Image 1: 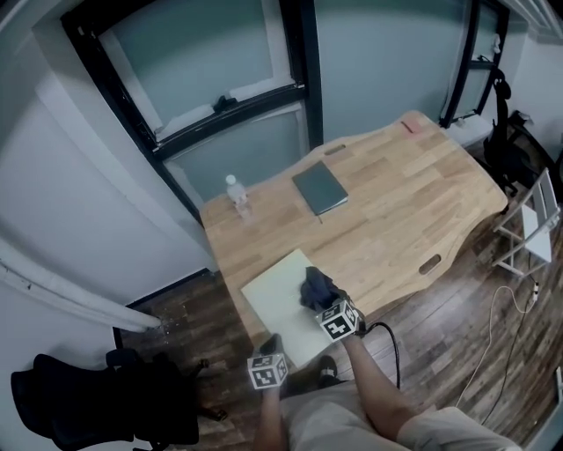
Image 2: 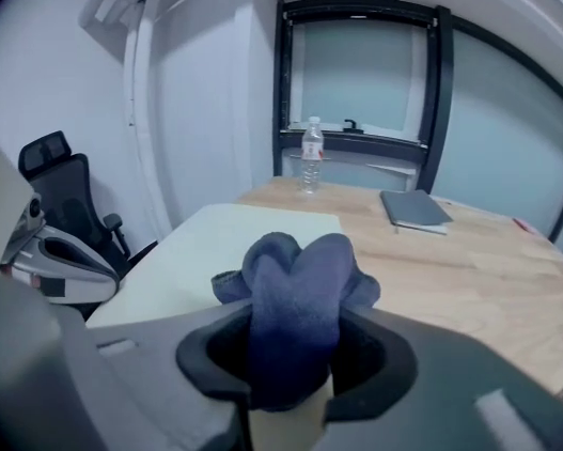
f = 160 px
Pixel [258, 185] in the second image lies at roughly 0.894m from the camera.
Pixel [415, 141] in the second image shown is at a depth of 0.671m.
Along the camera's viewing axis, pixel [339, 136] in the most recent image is 0.808m out.
